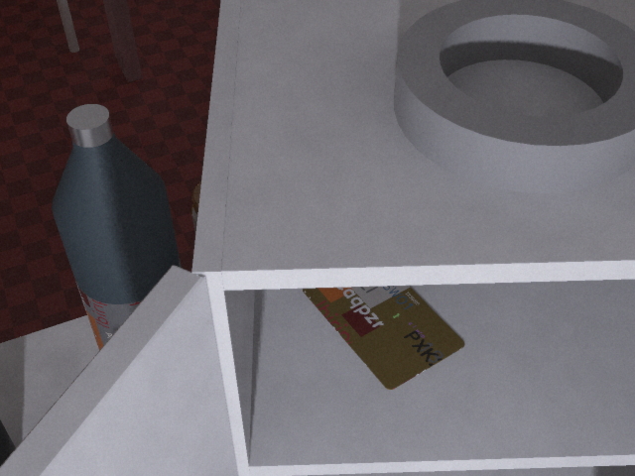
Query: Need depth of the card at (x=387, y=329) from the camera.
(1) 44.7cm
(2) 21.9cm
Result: 1
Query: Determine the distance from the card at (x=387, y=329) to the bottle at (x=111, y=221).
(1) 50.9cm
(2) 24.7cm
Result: 2
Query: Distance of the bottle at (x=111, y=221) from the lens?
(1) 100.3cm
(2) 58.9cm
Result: 2
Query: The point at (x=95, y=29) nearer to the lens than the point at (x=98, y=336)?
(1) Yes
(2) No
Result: 2
